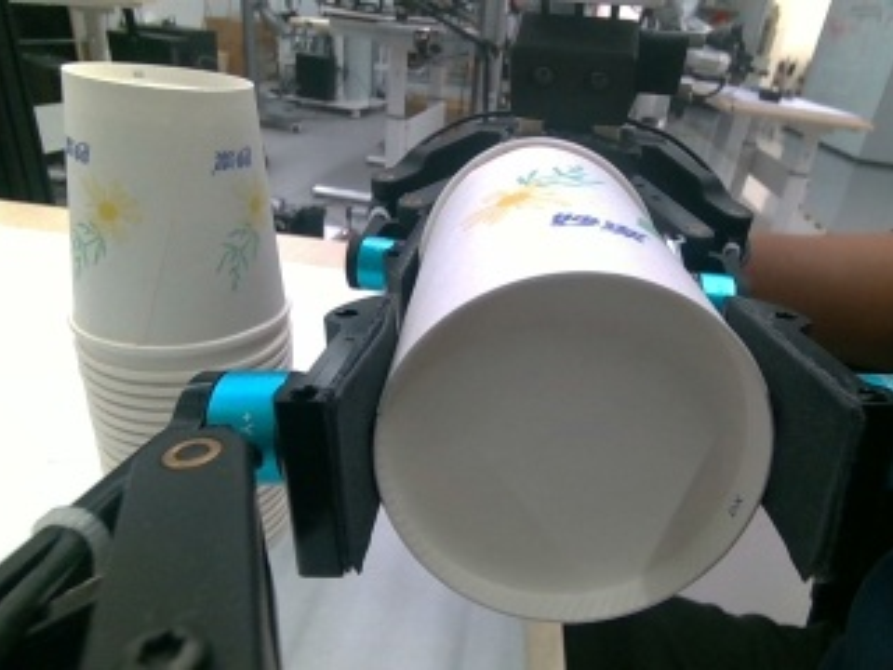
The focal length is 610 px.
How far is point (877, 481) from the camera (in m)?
0.074
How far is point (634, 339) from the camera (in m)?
0.077
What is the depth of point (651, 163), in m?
0.214
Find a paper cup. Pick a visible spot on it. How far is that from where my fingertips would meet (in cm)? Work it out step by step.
Where the fingertips would meet: pixel (556, 374), depth ≈ 11.4 cm
Paper cup: pixel (177, 283), depth ≈ 19.0 cm
Ahead = object depth − fingertip depth = 19.0 − 11.4 = 7.6 cm
Right of the fingertips ≈ -11.3 cm
Down from the fingertips ≈ -2.4 cm
Straight-line distance = √(ahead² + right² + down²) = √(7.6² + (-11.3)² + (-2.4)²) = 13.8 cm
